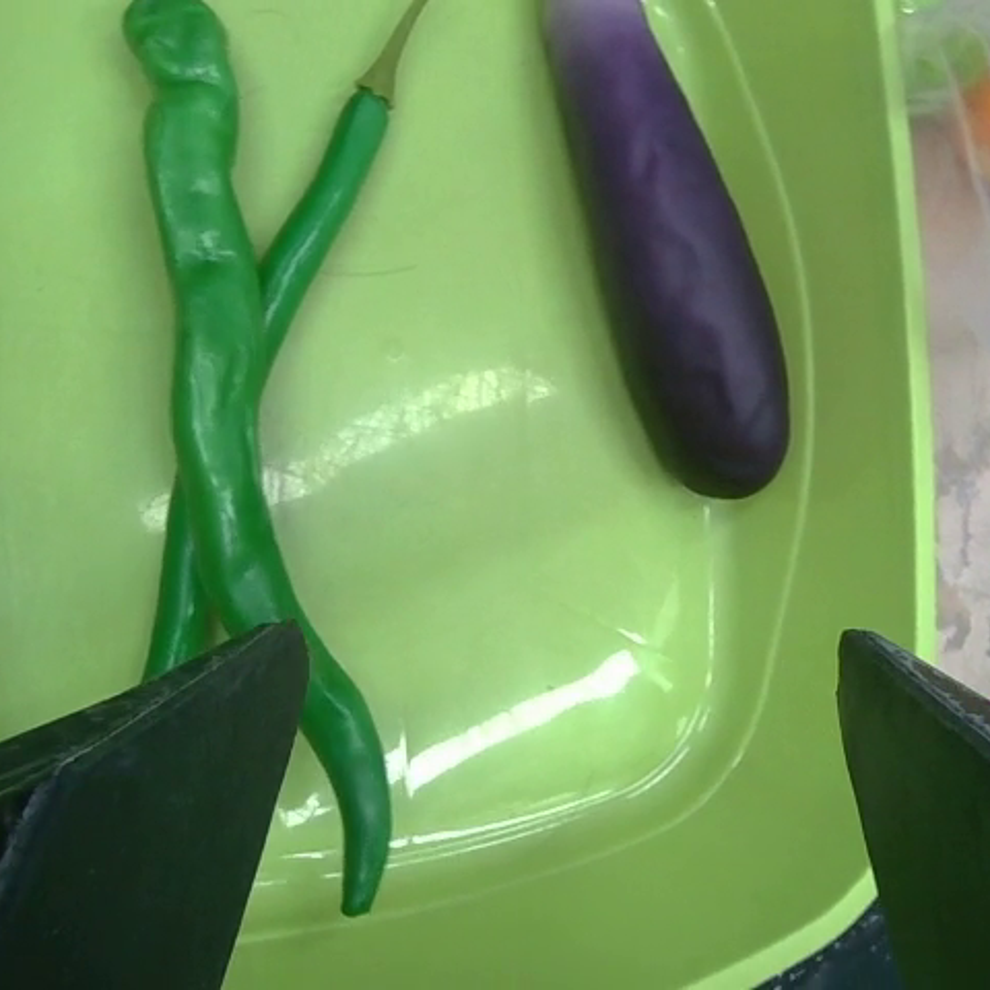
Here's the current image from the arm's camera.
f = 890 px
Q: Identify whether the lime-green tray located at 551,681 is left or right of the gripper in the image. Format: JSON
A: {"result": "left"}
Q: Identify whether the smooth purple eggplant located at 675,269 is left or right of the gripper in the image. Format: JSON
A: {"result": "right"}
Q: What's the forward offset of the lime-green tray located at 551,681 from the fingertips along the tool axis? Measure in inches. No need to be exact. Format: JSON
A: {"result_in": 3}
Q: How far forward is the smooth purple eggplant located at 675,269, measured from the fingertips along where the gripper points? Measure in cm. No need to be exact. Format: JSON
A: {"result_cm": 16}
